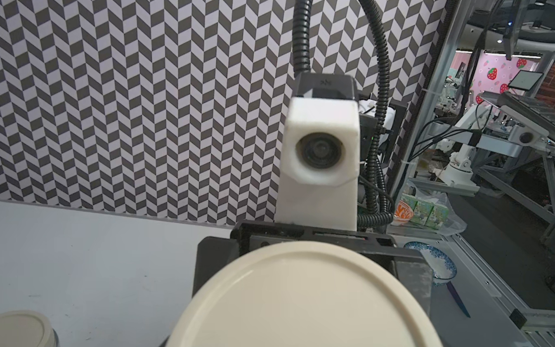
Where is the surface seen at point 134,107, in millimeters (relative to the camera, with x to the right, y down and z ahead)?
(-304, -130, 608)

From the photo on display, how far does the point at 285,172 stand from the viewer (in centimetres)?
13.1

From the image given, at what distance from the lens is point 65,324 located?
0.403 meters

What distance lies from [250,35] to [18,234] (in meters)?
0.576

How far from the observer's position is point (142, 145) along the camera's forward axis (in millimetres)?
642

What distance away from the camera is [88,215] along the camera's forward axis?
0.619 meters

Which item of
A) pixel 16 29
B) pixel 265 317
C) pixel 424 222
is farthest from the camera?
pixel 424 222

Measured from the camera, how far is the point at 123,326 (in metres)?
0.415

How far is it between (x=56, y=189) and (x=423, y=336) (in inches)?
32.31

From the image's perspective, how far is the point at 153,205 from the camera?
0.701 metres

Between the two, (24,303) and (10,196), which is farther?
(10,196)

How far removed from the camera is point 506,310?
0.567m

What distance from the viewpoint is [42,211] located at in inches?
24.06

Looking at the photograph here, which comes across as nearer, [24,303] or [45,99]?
[24,303]

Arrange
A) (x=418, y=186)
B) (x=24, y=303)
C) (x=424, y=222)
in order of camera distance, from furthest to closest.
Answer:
(x=418, y=186)
(x=424, y=222)
(x=24, y=303)

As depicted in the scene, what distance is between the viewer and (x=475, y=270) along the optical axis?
66.6 cm

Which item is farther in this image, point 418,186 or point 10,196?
point 418,186

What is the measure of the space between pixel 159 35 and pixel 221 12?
5.09 inches

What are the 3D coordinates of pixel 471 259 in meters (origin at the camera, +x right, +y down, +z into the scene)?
(0.519, 0.214, 0.715)

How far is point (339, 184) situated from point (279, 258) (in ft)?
0.187

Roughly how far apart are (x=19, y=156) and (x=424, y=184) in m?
1.164

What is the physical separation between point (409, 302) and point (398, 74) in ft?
2.087

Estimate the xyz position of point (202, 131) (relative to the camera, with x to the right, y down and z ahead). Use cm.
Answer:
(-16.6, -8.6, 63.6)
